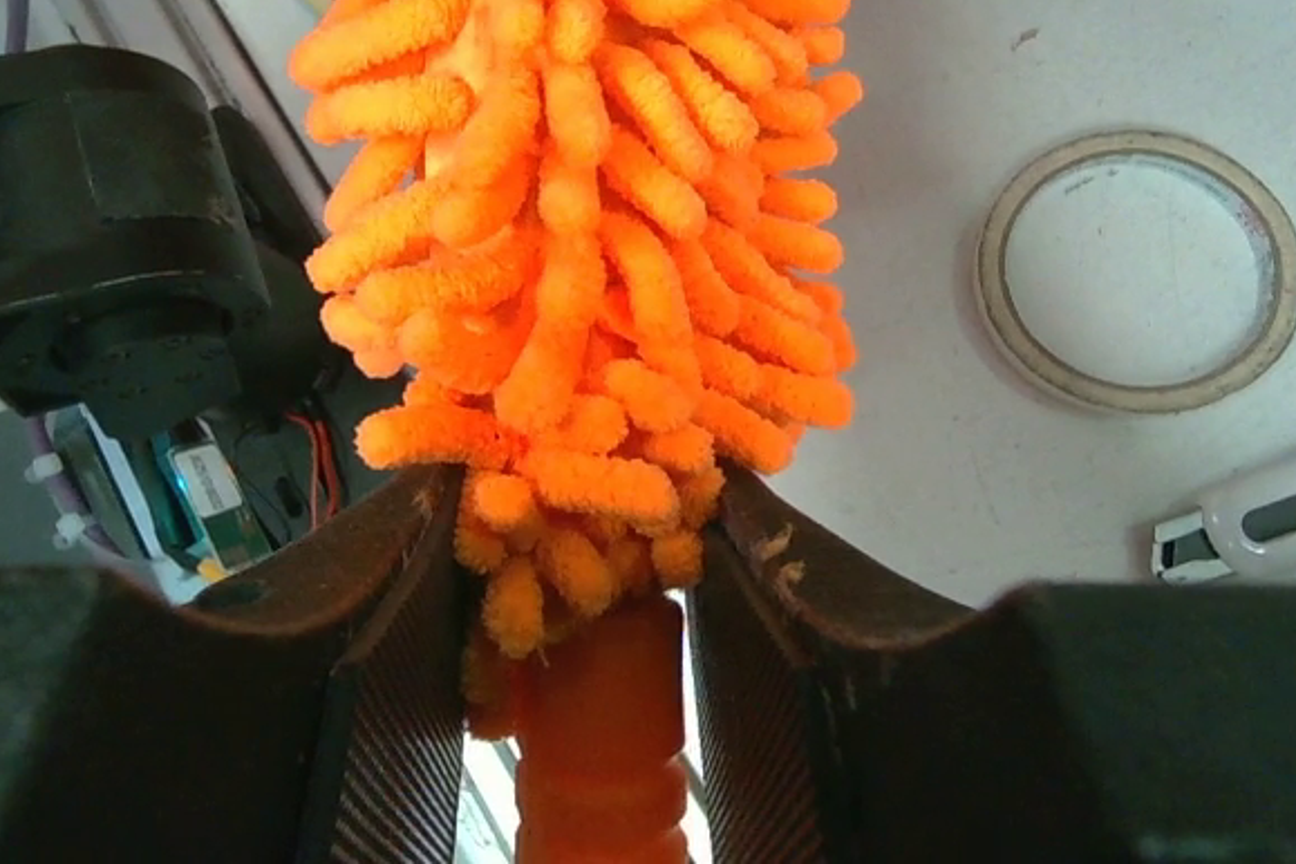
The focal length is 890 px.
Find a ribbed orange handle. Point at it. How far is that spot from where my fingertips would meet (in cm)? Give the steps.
Where the fingertips would meet: pixel (588, 440), depth ≈ 14.9 cm
Ribbed orange handle: pixel (603, 786), depth ≈ 10.9 cm
Forward = object depth - fingertip depth = 10.9 - 14.9 = -4.0 cm
Right of the fingertips ≈ 0.2 cm
Down from the fingertips ≈ 3.8 cm
Total distance = sqrt(forward^2 + right^2 + down^2) = sqrt((-4.0)^2 + 0.2^2 + 3.8^2) = 5.5 cm
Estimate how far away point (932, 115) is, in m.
0.306
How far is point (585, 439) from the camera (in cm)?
10.8
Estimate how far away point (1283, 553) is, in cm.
25.0
